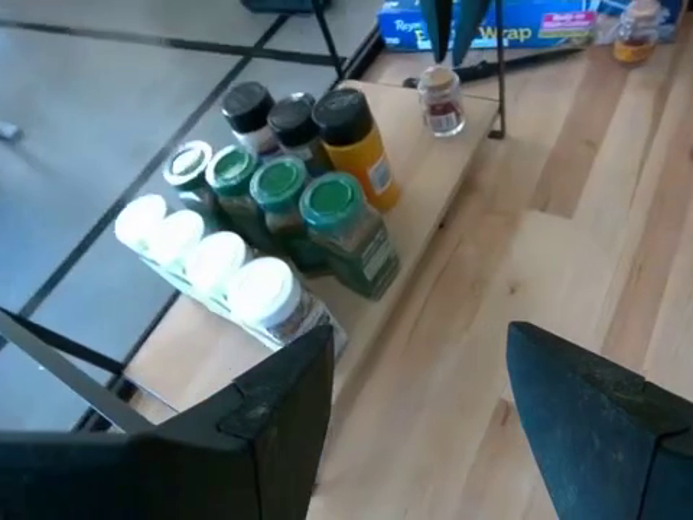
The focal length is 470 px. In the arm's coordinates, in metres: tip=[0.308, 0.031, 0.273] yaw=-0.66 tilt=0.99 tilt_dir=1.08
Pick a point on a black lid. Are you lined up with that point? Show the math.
Black lid: pixel (246, 103)
Where the gripper would land if lowered vertically: (488, 512)
Error right in the image ≈ -0.149 m
Error up in the image ≈ 0.290 m
Image right, in the arm's axes = (cos(yaw), sin(yaw)) = (cos(-0.66), sin(-0.66)) = (0.790, -0.613)
Image up, in the arm's axes = (-sin(yaw), cos(yaw)) = (0.613, 0.790)
Move = error right × image right + error up × image up = -0.149 × (0.790, -0.613) + 0.290 × (0.613, 0.790) = (0.060, 0.320) m
Goal = tip + move = (0.308, 0.031) + (0.060, 0.320) = (0.368, 0.351) m
Distance to move = √(0.060² + 0.320²) = 0.326 m
Lined up (within 0.02 m)? 0.326 ≥ 0.02, so no
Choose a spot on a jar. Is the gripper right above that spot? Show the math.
Jar: pixel (345, 223)
Where the gripper would land if lowered vertically: (488, 512)
Error right in the image ≈ -0.063 m
Error up in the image ≈ 0.154 m
Image right, in the arm's axes = (cos(yaw), sin(yaw)) = (cos(-0.66), sin(-0.66)) = (0.790, -0.613)
Image up, in the arm's axes = (-sin(yaw), cos(yaw)) = (0.613, 0.790)
Move = error right × image right + error up × image up = -0.063 × (0.790, -0.613) + 0.154 × (0.613, 0.790) = (0.045, 0.160) m
Goal = tip + move = (0.308, 0.031) + (0.045, 0.160) = (0.353, 0.191) m
Distance to move = √(0.045² + 0.160²) = 0.166 m
Lined up (within 0.02 m)? 0.166 ≥ 0.02, so no
